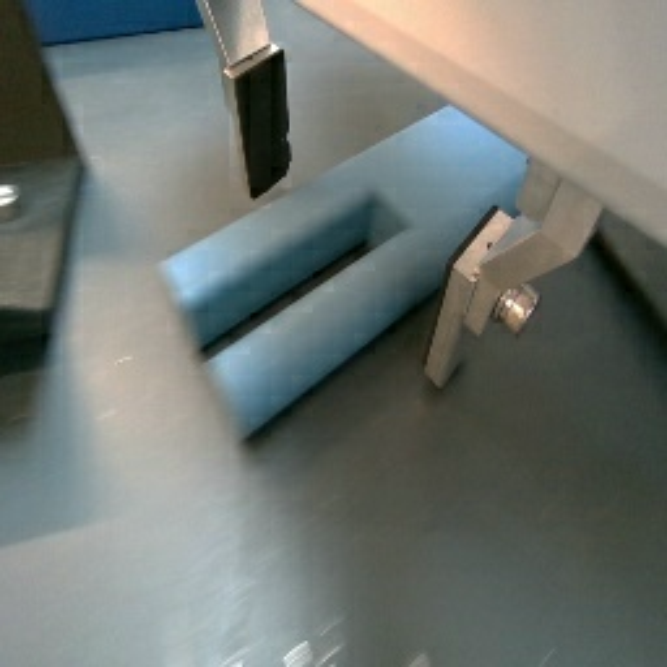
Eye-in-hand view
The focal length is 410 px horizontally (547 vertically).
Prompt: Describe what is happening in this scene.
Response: A metal gripper with two separate fingers is positioned over a light blue block that has a long slot cut into one end. The block lies on a smooth grey surface, with a dark object at the left edge and a blue object at the top left.

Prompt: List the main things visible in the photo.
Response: Gripper fingers, a slotted blue block, a grey surface, a dark object at the left, a blue object at the top left

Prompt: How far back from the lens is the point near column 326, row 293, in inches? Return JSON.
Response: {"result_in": 4.9}

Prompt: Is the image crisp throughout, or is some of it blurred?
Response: Some of it is blurred.

